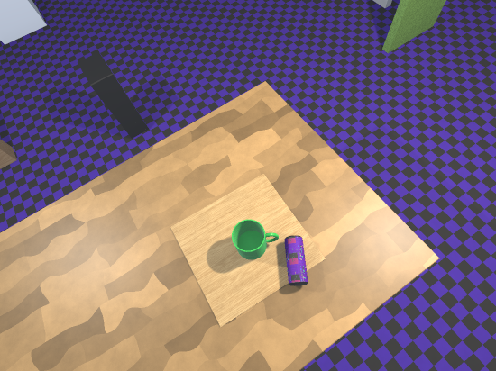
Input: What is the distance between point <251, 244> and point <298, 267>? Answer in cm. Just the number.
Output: 16.4
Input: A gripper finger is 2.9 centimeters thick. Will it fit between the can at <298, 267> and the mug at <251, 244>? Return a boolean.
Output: False
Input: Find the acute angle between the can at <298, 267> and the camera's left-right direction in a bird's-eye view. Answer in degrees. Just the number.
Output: 88
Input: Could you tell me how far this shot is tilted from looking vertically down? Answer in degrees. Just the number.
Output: 27
